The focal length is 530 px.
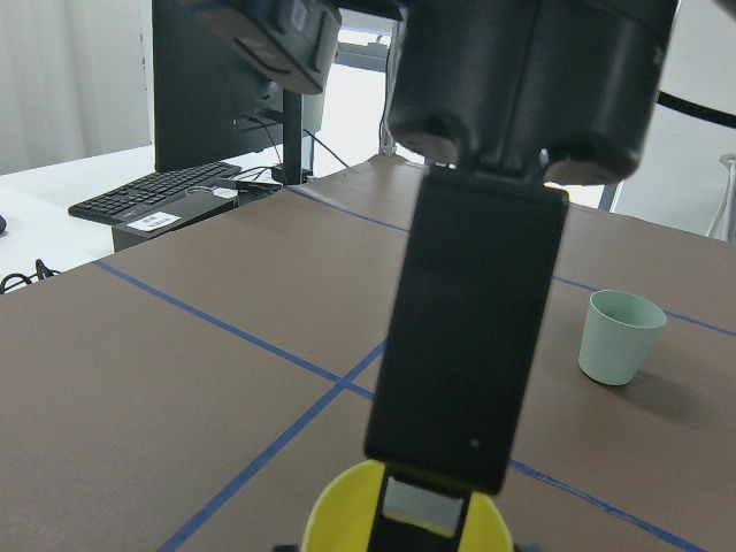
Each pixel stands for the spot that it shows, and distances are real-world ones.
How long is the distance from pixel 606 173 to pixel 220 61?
3.039 ft

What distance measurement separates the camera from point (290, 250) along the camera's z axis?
797 millimetres

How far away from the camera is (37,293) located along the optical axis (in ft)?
2.060

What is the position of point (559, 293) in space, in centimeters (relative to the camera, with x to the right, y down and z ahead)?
(27.3, 2.2, 76.1)

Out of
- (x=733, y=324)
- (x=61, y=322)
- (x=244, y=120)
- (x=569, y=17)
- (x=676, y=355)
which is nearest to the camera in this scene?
(x=569, y=17)

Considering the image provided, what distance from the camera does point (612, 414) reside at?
1.767 ft

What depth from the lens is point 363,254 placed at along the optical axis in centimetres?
80.6

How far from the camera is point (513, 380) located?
4.39 inches

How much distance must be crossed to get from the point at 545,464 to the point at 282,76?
0.416 m

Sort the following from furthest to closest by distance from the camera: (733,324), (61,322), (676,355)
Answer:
(733,324) → (676,355) → (61,322)

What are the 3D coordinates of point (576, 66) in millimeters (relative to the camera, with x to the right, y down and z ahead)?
(49, -50, 125)

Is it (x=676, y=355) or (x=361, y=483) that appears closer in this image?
(x=361, y=483)

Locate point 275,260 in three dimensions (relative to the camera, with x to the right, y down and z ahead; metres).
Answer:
(-0.132, -0.025, 0.762)

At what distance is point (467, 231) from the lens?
0.366ft

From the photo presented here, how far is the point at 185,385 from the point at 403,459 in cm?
44.2

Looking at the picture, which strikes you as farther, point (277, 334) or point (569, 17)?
point (277, 334)

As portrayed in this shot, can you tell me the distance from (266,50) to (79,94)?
95.18 inches

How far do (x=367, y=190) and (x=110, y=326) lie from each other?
602 millimetres

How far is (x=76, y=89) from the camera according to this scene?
216.0 cm

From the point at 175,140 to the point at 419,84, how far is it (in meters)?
0.876

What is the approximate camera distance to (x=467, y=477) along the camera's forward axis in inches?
4.50

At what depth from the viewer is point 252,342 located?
1.926 feet

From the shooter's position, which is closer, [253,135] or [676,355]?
[676,355]
